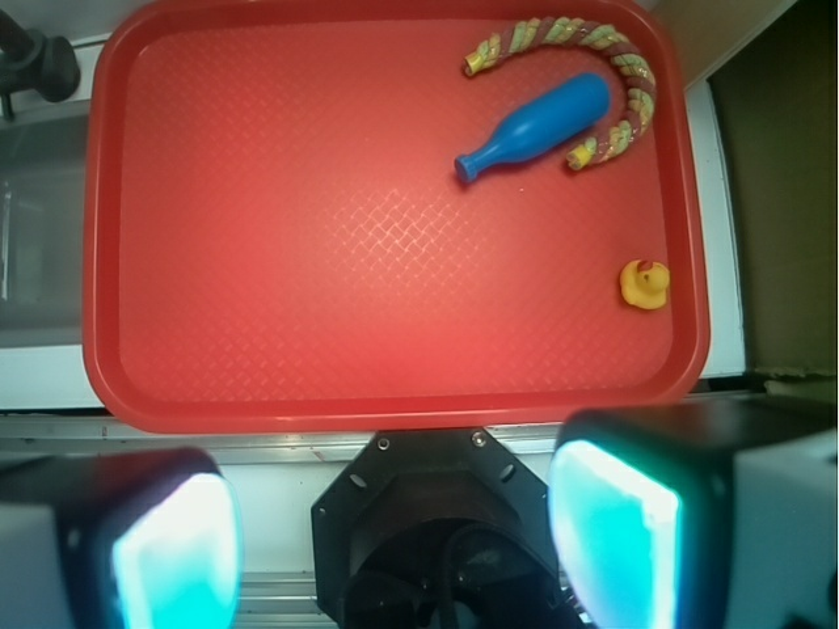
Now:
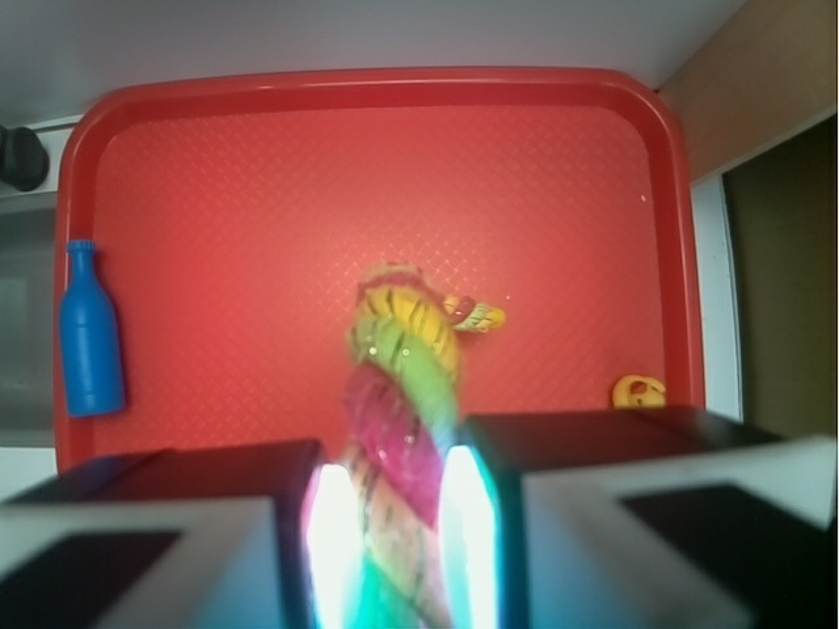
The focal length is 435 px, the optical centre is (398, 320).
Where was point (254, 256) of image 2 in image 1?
[280, 151]
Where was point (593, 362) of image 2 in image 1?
[600, 250]
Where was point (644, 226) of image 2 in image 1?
[643, 127]
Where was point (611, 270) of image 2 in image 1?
[614, 166]
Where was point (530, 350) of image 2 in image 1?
[541, 238]
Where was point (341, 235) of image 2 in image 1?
[362, 132]
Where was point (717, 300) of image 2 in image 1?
[713, 199]
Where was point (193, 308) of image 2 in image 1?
[220, 200]
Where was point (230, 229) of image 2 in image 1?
[256, 128]
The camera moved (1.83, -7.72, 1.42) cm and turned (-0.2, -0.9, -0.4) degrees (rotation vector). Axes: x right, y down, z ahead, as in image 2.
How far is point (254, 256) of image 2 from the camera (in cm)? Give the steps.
Same point in image 1: (280, 151)
Lens distortion: small
Without the rotation = (280, 151) rotated by (0.2, 0.9, 0.4) degrees = (288, 149)
Disparity in y = 149 - 256 = -107 px
Pixels from centre = 149 - 320 = -171 px
Depth = (focal length * move down - pixels from centre * move ahead) / disparity = (435 * (-7.72) - (-171) * 1.42) / (-107) = (-3358.2 - (-242.82)) / (-107) = -3115.38 / (-107) = 29.1 cm
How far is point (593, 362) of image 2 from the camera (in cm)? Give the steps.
Same point in image 1: (600, 250)
Lens distortion: small
Without the rotation = (600, 250) rotated by (0.2, 0.9, 0.4) degrees = (609, 249)
Disparity in y = 249 - 362 = -113 px
Pixels from centre = 249 - 320 = -71 px
Depth = (focal length * move down - pixels from centre * move ahead) / disparity = (435 * (-7.72) - (-71) * 1.42) / (-113) = (-3358.2 - (-100.82)) / (-113) = -3257.38 / (-113) = 28.8 cm
